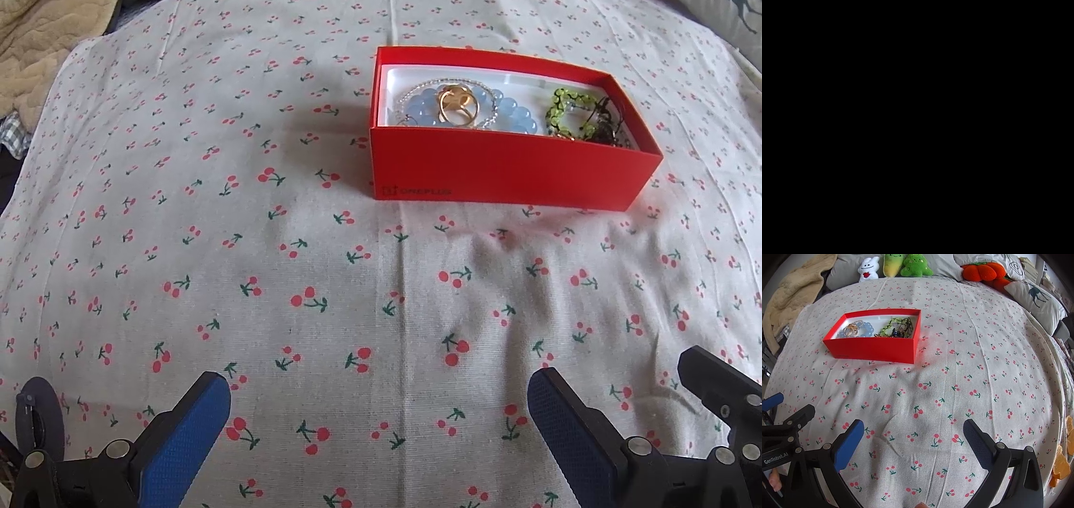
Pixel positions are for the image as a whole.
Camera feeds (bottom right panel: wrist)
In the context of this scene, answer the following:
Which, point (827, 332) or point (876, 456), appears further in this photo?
point (827, 332)

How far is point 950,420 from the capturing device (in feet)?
0.509

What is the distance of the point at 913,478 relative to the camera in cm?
11.4

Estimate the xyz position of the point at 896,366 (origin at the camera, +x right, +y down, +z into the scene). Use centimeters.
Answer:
(-2.9, -3.2, 19.7)

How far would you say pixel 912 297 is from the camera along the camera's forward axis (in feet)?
0.998

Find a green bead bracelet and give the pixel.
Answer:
(888, 327)

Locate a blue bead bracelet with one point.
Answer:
(868, 329)

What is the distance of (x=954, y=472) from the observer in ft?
0.373

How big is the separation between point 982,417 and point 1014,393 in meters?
0.092

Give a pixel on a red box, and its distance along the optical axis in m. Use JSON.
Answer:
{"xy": [871, 349], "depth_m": 0.186}

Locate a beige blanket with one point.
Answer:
(791,296)

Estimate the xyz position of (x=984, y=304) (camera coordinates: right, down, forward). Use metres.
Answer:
(0.253, -0.292, 0.301)

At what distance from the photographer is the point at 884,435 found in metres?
0.143

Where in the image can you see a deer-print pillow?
(1035,300)

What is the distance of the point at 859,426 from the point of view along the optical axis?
3.69 inches

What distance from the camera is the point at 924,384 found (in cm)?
18.1

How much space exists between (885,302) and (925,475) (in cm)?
43.5

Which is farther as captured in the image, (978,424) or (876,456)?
(978,424)

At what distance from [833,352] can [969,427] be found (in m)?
0.264

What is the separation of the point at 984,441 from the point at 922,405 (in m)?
0.108

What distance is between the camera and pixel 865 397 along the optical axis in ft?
0.580

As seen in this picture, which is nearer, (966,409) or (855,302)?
(966,409)
